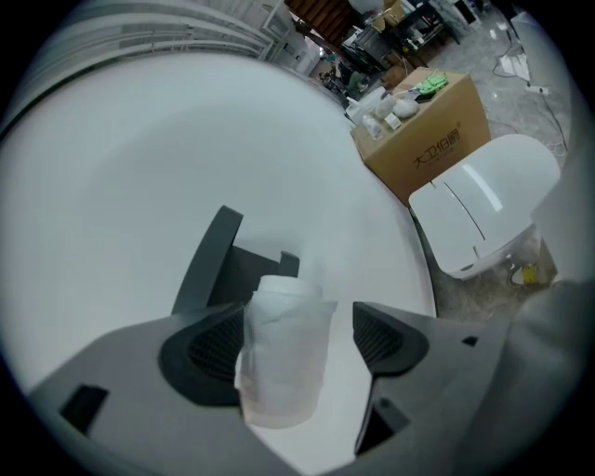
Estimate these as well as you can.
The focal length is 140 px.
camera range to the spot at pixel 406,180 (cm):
68.2
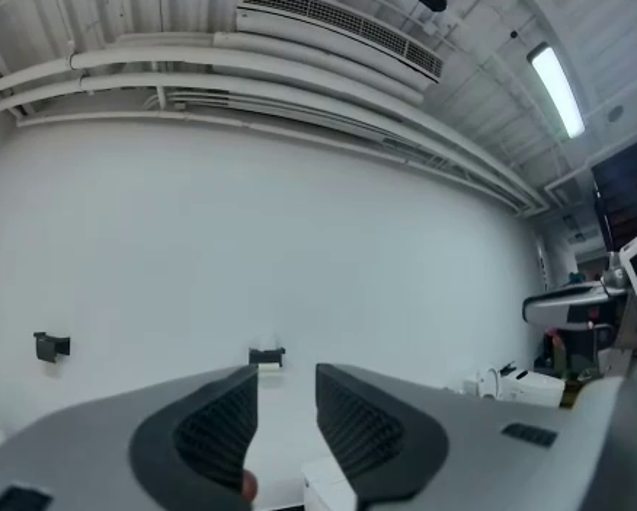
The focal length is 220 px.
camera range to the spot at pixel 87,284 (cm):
72.5
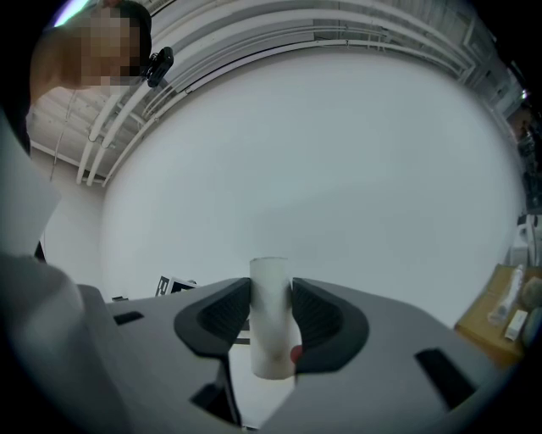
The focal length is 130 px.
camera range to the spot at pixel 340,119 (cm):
37.3
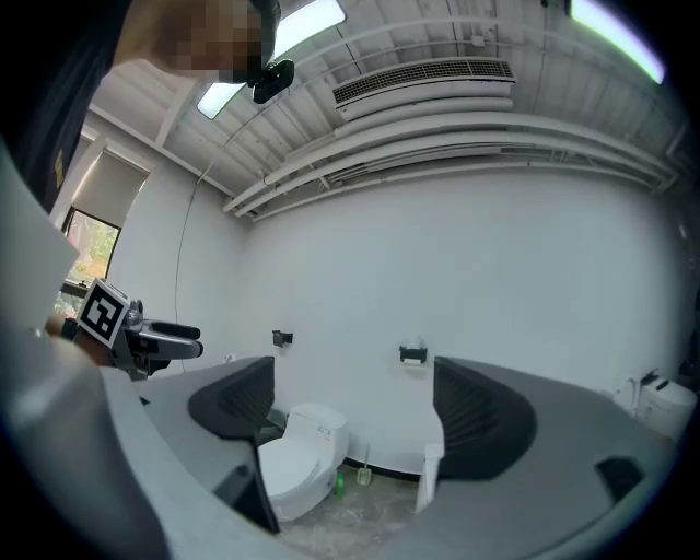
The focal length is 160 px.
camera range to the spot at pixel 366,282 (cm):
120.8
